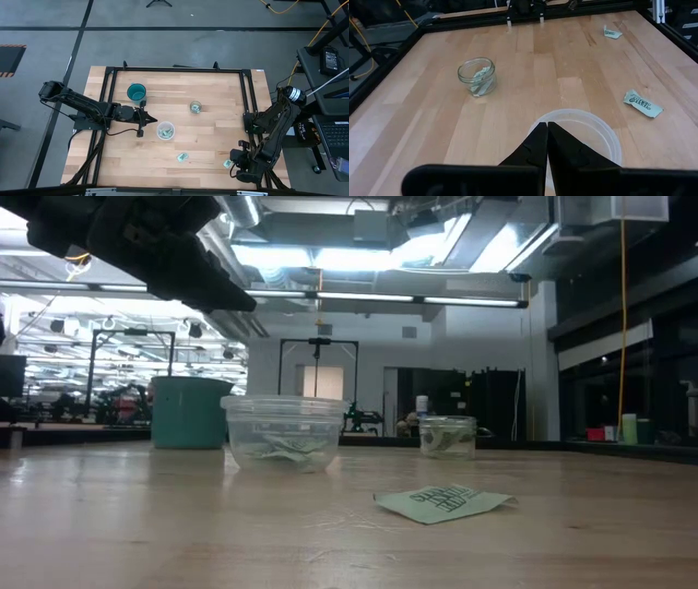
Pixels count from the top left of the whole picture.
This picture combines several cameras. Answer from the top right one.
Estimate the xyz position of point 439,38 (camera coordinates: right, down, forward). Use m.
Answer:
(-0.282, -0.202, 0.575)

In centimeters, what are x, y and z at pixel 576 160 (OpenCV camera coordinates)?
(1.8, 2.1, 6.1)

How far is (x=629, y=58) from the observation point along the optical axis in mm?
388

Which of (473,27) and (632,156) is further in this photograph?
(473,27)

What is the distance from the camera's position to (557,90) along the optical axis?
13.43 inches

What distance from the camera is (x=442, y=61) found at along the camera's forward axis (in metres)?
0.467

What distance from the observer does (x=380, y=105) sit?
368 millimetres

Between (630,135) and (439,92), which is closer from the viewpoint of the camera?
(630,135)

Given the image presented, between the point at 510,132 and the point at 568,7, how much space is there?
48.5cm

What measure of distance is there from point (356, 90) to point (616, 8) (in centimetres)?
74.4

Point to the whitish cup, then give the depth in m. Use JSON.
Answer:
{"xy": [593, 136], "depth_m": 0.228}

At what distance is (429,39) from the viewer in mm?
580

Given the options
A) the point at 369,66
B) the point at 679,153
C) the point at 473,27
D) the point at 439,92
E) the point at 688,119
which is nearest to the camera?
the point at 679,153

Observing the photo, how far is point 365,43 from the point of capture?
2618mm

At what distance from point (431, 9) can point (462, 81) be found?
348.9cm

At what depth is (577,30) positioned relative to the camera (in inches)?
19.78

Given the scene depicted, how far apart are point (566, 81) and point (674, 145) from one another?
7.70 inches

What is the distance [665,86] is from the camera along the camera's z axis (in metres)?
0.317
